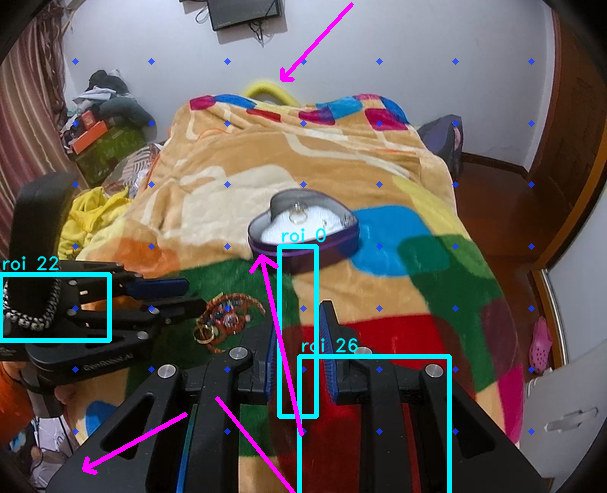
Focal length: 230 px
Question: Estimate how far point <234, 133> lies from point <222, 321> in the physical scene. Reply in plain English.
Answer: 36.2 cm or so.

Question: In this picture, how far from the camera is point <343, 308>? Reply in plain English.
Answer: 17.3 cm or so.

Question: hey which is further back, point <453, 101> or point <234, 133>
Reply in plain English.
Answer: Point <453, 101> is more distant.

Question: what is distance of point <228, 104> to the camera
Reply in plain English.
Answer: It's 59.7 cm away.

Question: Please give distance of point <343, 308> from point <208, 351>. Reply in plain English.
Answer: 11.1 cm or so.

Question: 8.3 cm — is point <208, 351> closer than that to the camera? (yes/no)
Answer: No.

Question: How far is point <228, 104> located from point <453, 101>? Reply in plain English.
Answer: Somewhere around 136.5 cm.

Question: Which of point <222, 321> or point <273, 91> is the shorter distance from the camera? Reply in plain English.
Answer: Point <222, 321> is nearer.

